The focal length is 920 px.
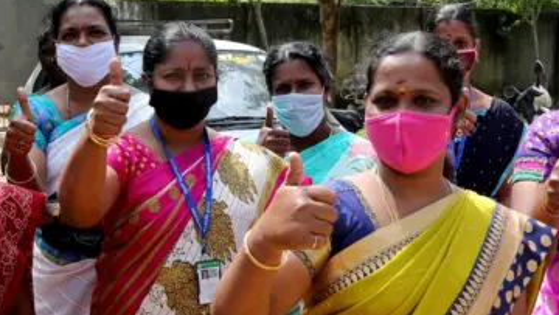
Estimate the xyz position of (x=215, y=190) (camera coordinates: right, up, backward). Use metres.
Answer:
(-0.18, -0.09, -2.58)

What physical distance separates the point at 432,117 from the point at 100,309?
1.13 m

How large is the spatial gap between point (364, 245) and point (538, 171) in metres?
0.84

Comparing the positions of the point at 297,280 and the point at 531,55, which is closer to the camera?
the point at 297,280

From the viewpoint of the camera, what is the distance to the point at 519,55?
17634 millimetres

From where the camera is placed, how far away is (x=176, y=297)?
97.0 inches

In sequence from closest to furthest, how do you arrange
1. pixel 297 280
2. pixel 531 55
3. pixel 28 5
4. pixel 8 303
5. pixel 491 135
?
pixel 297 280 → pixel 8 303 → pixel 491 135 → pixel 28 5 → pixel 531 55

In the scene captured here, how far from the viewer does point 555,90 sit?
59.4 ft

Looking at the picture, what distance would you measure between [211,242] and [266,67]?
106 cm

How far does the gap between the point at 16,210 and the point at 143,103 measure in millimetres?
1382

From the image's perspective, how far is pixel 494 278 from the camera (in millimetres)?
1966

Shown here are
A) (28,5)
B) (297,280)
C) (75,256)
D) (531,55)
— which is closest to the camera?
(297,280)

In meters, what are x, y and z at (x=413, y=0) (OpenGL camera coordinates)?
(2.84, 3.31, -19.63)

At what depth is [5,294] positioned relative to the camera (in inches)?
91.9

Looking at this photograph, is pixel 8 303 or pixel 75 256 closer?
pixel 8 303

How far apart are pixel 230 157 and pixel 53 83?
4.73ft

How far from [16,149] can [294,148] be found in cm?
110

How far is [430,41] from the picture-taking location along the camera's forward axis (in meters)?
2.10

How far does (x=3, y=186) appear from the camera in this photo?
2404 millimetres

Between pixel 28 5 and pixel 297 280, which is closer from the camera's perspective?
pixel 297 280

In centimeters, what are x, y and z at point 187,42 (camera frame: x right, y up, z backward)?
(-26, 32, -260)

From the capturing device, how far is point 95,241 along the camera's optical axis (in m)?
2.81

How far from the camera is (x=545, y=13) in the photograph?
58.4ft
